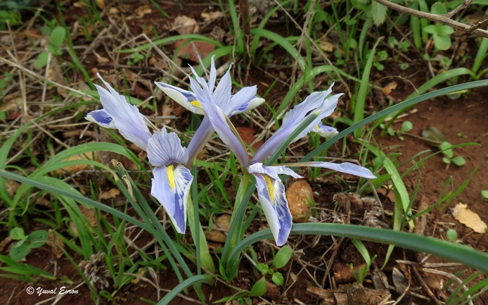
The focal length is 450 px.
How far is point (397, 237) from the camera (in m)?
0.14
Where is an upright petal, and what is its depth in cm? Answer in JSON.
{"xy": [124, 116], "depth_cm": 18.5}
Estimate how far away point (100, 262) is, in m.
0.24
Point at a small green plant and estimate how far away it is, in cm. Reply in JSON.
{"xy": [272, 271], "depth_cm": 23.2}
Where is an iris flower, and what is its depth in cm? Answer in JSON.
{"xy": [272, 172], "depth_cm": 17.5}
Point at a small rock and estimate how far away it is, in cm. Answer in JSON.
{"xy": [299, 201], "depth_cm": 27.0}
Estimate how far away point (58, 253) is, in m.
0.27
